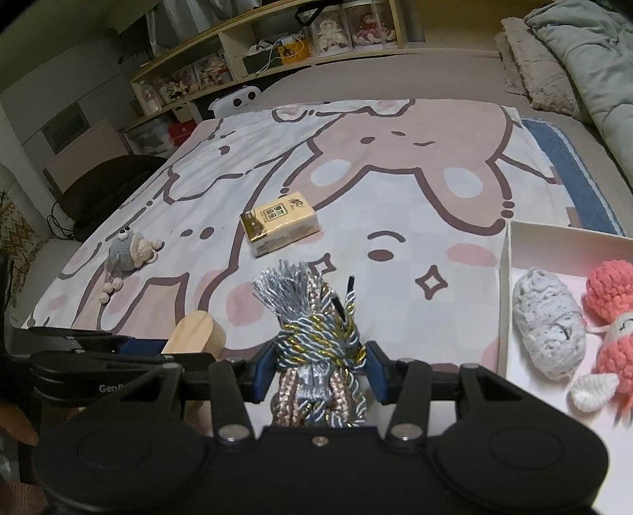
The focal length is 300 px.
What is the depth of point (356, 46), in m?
0.875
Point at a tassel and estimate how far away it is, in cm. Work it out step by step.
Position in the image: (313, 325)
Edges: (276, 349), (360, 337)
Apparent span = sqrt((360 - 276)^2 + (349 - 337)^2) = 85 px
Real span: about 3.8 cm
Distance from the camera = focal length * real span / apparent span = 300 * 3.8 / 85 = 13.4 cm
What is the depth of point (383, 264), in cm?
25.9
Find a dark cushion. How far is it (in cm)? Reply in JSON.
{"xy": [107, 178], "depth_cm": 94.3}
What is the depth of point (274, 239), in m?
0.292
